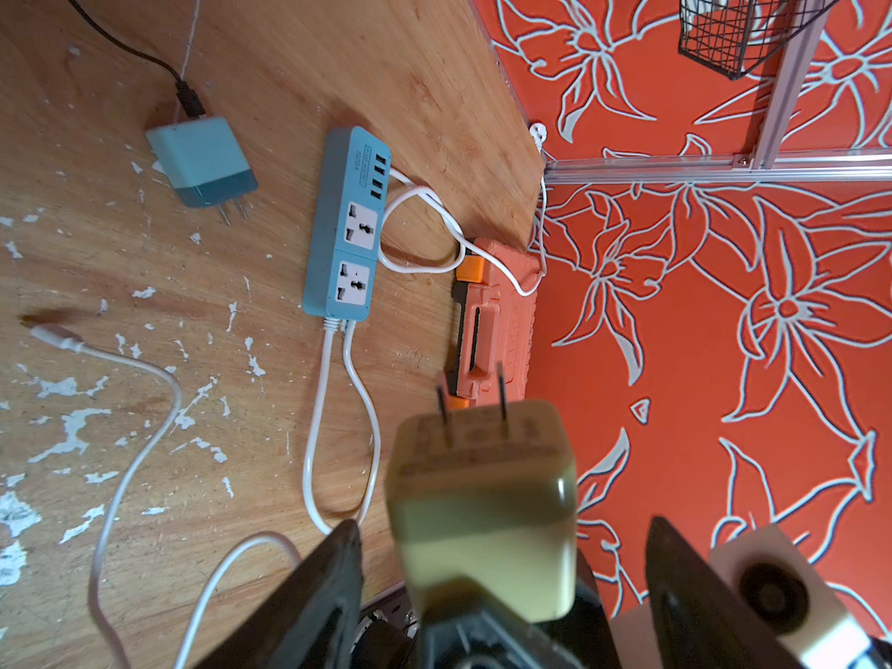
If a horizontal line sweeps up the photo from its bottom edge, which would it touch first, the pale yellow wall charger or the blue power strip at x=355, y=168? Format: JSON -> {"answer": "the pale yellow wall charger"}
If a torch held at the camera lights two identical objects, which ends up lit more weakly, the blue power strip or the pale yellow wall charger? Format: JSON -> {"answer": "the blue power strip"}
